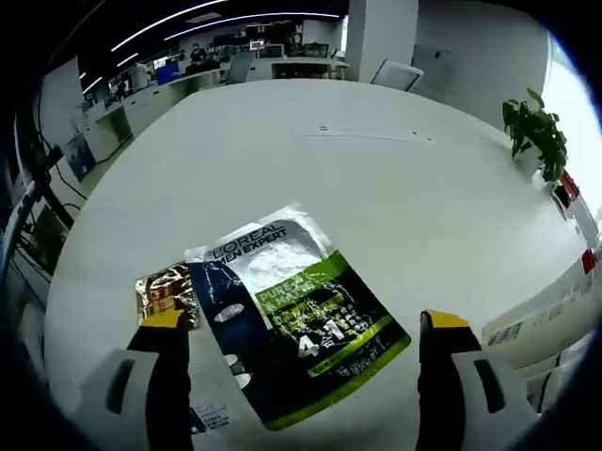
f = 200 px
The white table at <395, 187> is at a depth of 0.221 metres.
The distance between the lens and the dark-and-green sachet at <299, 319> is 0.126 metres.
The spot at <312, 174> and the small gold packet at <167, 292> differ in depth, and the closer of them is the small gold packet at <167, 292>.
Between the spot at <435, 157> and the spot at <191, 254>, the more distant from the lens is the spot at <435, 157>.
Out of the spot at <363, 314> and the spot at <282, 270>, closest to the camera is the spot at <363, 314>.
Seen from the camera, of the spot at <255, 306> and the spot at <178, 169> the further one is the spot at <178, 169>.
